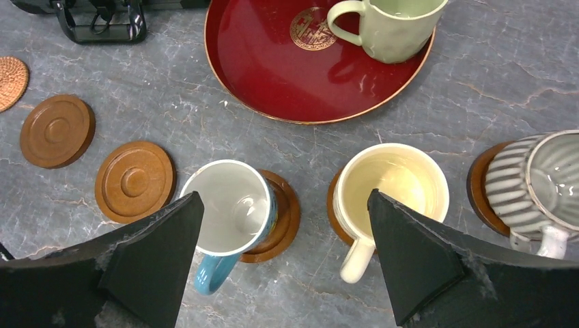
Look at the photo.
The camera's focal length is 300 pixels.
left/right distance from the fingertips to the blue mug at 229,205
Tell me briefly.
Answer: 6 cm to the left, approximately.
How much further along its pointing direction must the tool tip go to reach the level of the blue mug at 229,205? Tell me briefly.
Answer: 8 cm forward.
